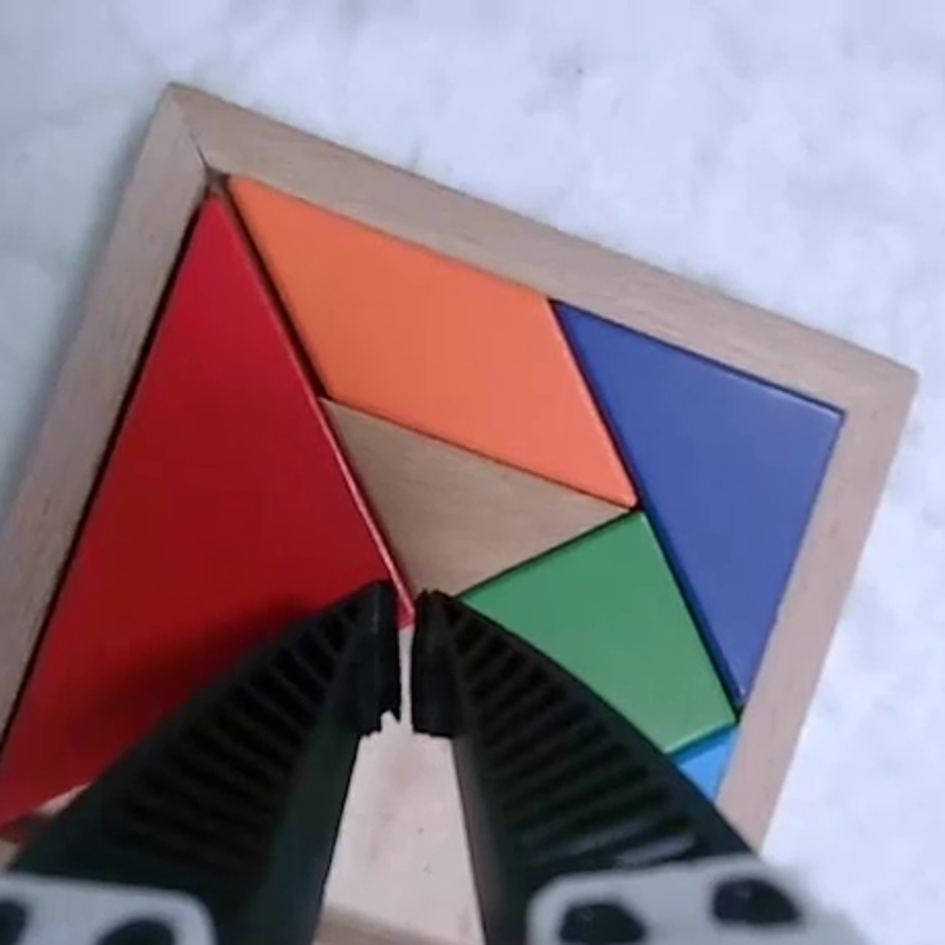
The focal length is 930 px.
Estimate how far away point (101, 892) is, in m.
0.077
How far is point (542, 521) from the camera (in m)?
0.137
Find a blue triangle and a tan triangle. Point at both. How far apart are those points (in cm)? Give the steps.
Blue triangle: at (725, 451), depth ≈ 13.9 cm
Tan triangle: at (464, 515), depth ≈ 13.6 cm
Difference across the image ≈ 4.0 cm
Depth difference = 13.9 - 13.6 = 0.3 cm
Straight-line distance = √(difference across the image² + depth difference²) = √(4.0² + 0.3²) = 4.0 cm
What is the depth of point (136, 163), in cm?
13.4
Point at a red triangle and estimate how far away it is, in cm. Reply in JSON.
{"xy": [227, 526], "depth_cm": 13.4}
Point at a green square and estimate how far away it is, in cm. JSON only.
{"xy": [598, 602], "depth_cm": 13.7}
